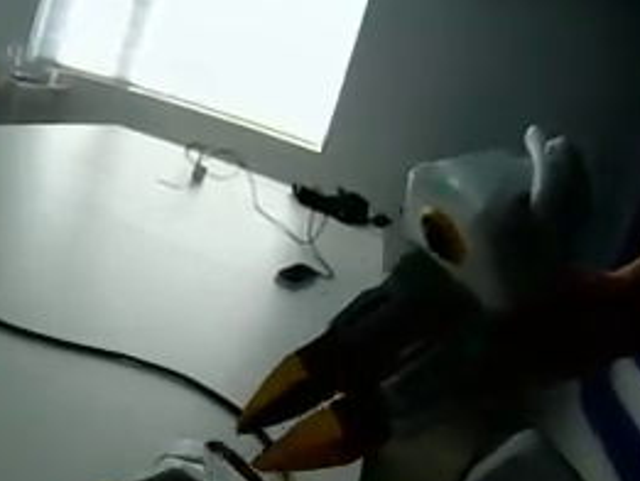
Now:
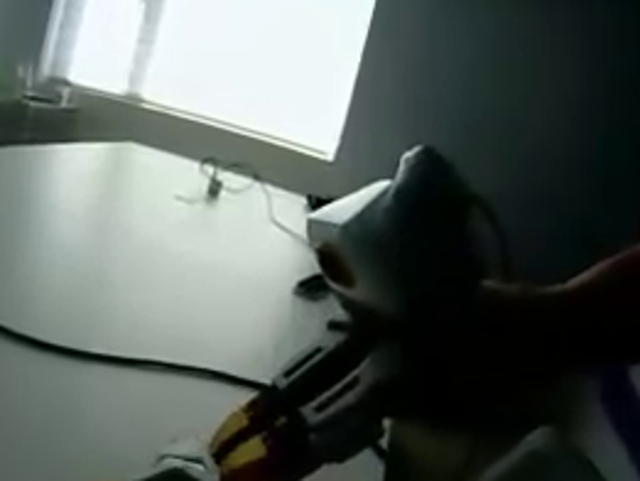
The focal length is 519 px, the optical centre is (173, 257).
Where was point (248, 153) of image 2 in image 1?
[235, 140]
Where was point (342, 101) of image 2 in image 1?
[332, 92]
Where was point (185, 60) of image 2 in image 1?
[175, 44]
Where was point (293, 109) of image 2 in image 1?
[282, 97]
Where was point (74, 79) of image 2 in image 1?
[63, 60]
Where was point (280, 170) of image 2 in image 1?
[266, 158]
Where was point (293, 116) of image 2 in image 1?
[281, 105]
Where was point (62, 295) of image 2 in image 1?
[39, 278]
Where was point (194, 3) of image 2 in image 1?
out of view
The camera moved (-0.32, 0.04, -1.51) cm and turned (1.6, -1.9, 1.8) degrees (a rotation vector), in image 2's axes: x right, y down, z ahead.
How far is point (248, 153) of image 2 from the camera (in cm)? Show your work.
Match in image 1: (235, 140)
Lens distortion: small
With the camera's turn undone = (235, 140) rotated by (-1.6, 1.9, -1.8) degrees = (249, 153)
Disparity in x = 249 - 248 = 1 px, too small to triangulate
Estimated depth ≈ 248.9 cm
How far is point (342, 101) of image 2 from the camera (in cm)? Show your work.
Match in image 1: (332, 92)
Lens distortion: too large to triangulate
Estimated depth ≈ 229.9 cm
